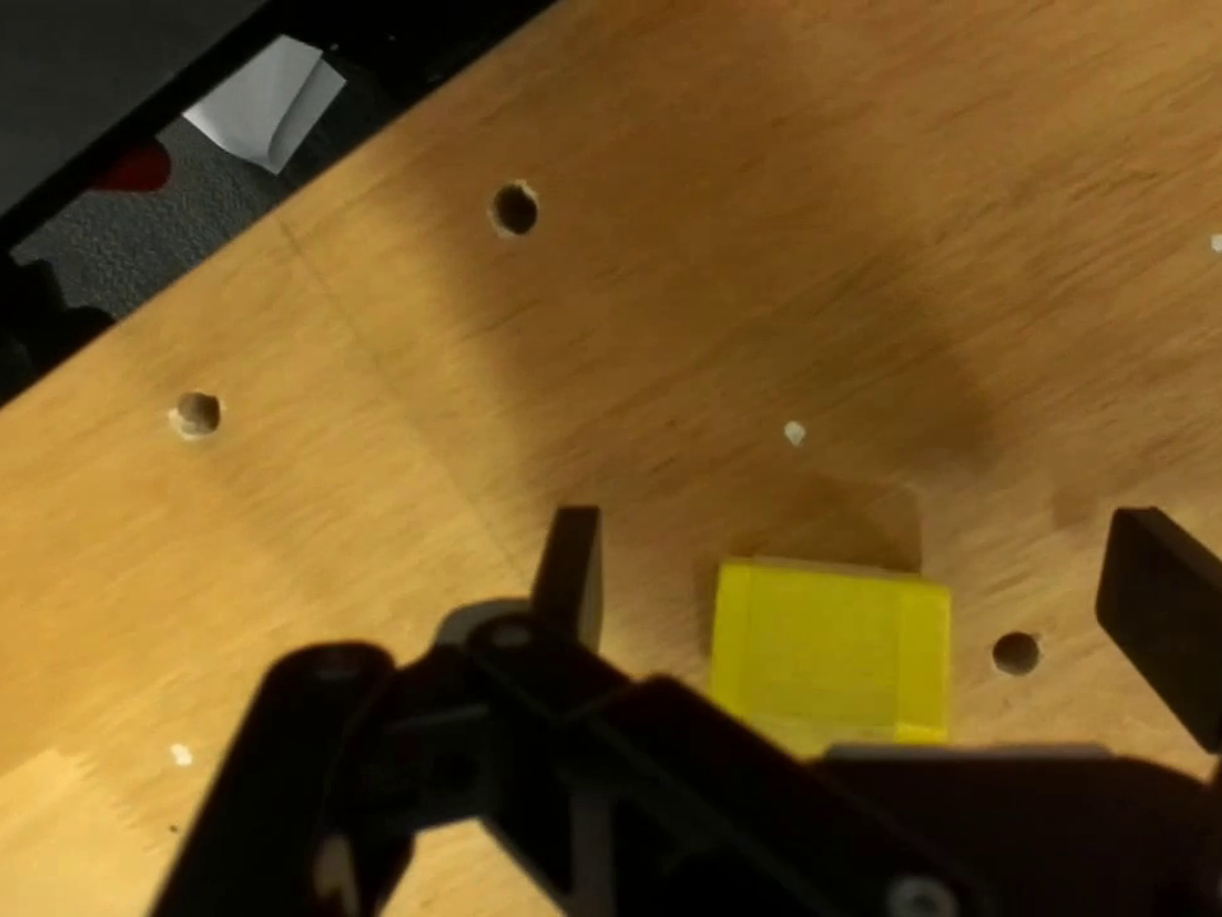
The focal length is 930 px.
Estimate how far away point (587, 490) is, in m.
0.190
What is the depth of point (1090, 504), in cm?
18.0
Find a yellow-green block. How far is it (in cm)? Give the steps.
Pixel: (828, 632)
Edge pixels: (712, 656), (947, 660)
Size in the image = sqrt((947 - 712)^2 + (660 - 656)^2) = 235 px
Physical size ≈ 3.9 cm
Distance = focal length * physical size / size in the image = 930 * 3.9 / 235 = 15.4 cm
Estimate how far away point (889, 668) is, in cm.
15.6
